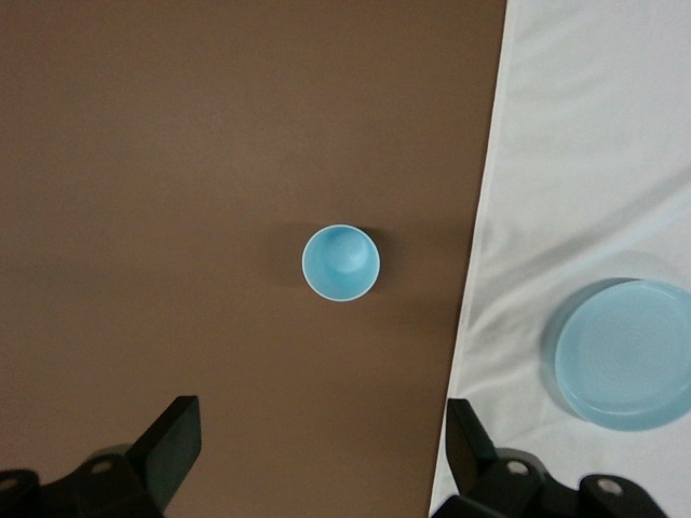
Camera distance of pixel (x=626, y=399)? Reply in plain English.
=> That's 0.504 m.
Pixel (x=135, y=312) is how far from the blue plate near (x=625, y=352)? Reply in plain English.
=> That's roughly 0.601 m.
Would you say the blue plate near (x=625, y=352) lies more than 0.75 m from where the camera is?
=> No
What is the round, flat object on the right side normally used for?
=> Serving or holding food
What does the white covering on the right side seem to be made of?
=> It seems to be made of fabric.
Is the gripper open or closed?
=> It is open
